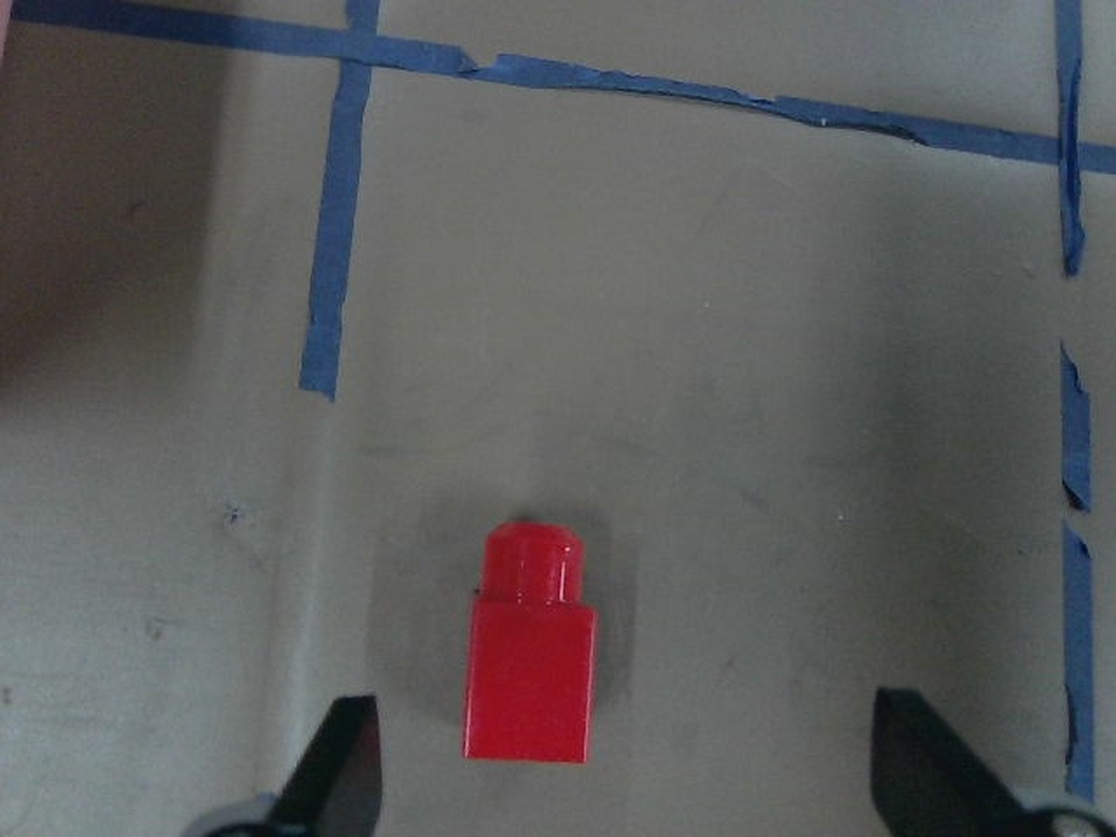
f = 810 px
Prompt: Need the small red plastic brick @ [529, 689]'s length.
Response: 5.8 centimetres.

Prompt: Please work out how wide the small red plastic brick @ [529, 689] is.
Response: 3.0 centimetres.

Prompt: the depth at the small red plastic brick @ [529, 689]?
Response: 19.8 centimetres.

